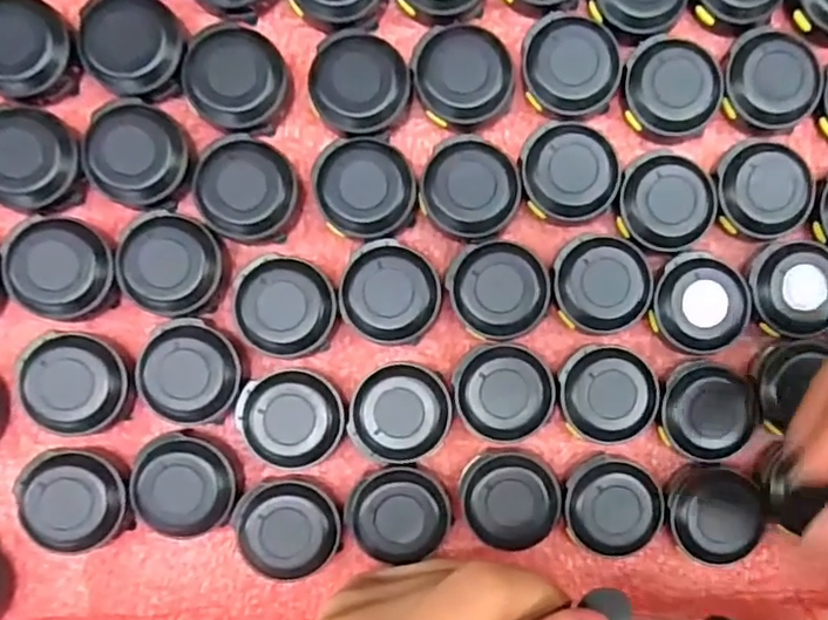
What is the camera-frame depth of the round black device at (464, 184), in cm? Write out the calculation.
Opposite edges: (470, 139), (470, 242)
Real span parallel to the image plane ~ 3.1 cm
Span in pixels = 242 - 139 = 103 px
Focal length ~ 720 px
Distance = focal length * real span / span in pixels = 720 * 3.1 / 103 = 21.7 cm
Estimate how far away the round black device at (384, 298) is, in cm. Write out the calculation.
Opposite edges: (390, 241), (390, 344)
Real span parallel to the image plane ~ 3.1 cm
Span in pixels = 344 - 241 = 103 px
Distance = focal length * real span / span in pixels = 720 * 3.1 / 103 = 21.7 cm
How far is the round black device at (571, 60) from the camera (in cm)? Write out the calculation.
Opposite edges: (571, 15), (571, 119)
Real span parallel to the image plane ~ 3.1 cm
Span in pixels = 119 - 15 = 104 px
Distance = focal length * real span / span in pixels = 720 * 3.1 / 104 = 21.5 cm
